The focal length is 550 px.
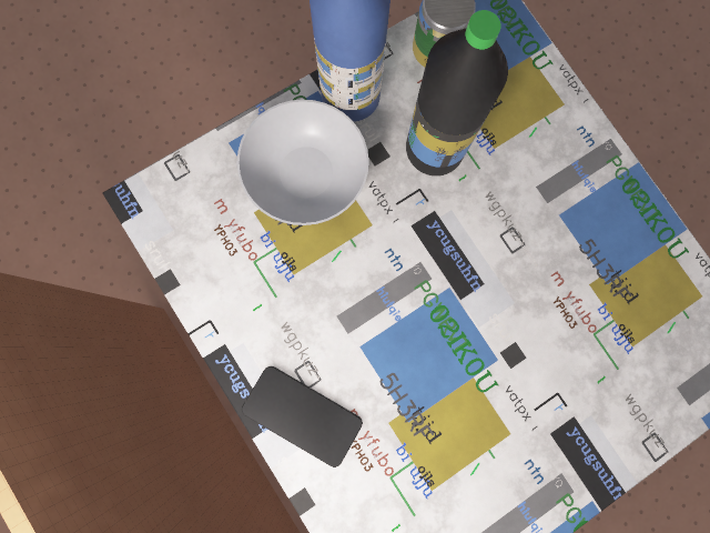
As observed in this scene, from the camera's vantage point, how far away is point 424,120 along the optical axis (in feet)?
2.149

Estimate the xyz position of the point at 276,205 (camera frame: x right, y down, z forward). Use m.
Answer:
(-0.109, -0.084, 0.773)

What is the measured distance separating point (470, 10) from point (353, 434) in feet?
1.925

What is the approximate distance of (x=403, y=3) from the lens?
5.656 ft

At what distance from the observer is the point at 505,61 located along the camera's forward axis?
22.38 inches

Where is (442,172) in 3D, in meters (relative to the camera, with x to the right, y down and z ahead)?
(0.126, -0.136, 0.789)

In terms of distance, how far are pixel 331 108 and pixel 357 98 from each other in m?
0.044

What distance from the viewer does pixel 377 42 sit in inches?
24.72

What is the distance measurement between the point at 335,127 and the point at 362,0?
238 millimetres

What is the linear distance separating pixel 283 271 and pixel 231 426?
0.856m

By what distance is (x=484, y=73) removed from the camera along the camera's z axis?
542 millimetres

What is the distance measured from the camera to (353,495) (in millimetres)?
735

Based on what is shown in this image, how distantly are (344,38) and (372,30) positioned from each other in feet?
0.102

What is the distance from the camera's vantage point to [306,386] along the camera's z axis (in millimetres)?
749

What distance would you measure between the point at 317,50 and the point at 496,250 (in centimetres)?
36.4

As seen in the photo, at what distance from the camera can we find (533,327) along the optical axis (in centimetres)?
77.0

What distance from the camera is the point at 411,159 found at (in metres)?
0.795

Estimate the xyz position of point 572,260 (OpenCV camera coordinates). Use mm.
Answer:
(318, -9, 784)
